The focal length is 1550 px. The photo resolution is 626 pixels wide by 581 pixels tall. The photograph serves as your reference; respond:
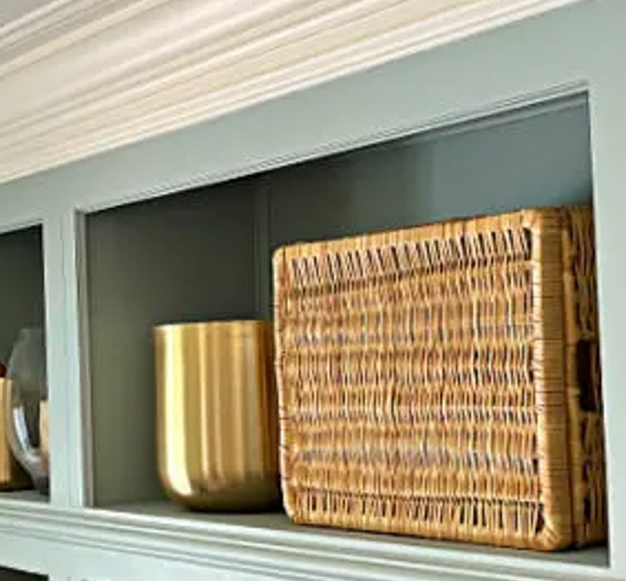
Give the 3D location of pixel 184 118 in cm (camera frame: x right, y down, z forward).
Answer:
(-17, -23, 206)

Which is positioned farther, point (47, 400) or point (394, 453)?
point (47, 400)

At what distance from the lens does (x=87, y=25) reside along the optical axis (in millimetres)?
2094

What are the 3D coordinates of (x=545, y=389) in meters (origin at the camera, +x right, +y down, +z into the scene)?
(0.23, 0.10, 1.50)

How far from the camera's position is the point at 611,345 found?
139cm

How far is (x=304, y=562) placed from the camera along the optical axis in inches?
70.9

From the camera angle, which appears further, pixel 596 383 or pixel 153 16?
pixel 153 16

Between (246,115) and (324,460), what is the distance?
1.45ft

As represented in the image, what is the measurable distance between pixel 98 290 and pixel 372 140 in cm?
74

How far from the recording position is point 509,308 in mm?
1547

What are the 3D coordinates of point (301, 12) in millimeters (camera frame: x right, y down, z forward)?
(-12, -318, 1773)

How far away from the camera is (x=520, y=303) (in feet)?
5.03

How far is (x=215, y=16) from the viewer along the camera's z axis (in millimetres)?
1898

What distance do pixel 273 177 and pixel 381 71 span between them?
75 cm

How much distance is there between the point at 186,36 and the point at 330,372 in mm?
475

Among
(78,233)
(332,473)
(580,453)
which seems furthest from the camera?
(78,233)

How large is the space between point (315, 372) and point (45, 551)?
0.75 metres

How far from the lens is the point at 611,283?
1388 mm

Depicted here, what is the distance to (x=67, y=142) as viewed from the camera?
2.35 meters

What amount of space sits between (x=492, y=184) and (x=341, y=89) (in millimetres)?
316

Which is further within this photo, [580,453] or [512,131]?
[512,131]

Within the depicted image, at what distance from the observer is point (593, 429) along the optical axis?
1.52m

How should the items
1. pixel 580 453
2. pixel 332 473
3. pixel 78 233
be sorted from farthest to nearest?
1. pixel 78 233
2. pixel 332 473
3. pixel 580 453
